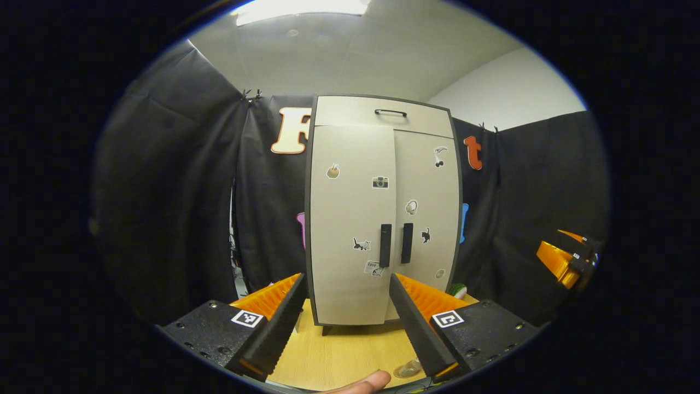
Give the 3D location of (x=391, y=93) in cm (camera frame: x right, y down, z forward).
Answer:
(63.5, -184.7, 214.9)

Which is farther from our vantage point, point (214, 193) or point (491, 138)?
point (491, 138)

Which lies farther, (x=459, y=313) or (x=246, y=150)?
(x=246, y=150)

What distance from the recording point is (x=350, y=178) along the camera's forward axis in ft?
1.671

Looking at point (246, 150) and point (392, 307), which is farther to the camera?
point (246, 150)

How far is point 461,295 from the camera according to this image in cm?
62.1

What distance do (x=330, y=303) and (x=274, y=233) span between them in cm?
48.4

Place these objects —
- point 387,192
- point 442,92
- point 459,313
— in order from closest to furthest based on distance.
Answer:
point 459,313
point 387,192
point 442,92

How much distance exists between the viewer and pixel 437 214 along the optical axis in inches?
20.58

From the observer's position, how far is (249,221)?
2.484 ft

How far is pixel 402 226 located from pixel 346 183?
229 millimetres

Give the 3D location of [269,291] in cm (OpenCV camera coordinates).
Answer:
(-6.1, 8.0, 10.7)

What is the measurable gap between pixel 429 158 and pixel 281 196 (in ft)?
2.213

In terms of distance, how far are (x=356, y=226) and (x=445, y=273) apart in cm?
40.1

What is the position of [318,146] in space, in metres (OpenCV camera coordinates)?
(-0.096, -0.185, 0.502)

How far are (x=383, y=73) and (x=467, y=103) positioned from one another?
117.7 cm

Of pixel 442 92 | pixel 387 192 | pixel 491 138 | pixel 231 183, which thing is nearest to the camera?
pixel 387 192

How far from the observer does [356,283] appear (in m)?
0.513

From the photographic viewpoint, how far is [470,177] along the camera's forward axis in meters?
0.928

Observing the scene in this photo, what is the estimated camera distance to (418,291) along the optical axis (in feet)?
0.363

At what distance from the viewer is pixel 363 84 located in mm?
2008

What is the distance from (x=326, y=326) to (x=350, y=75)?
9.342ft

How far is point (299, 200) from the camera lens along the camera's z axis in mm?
823
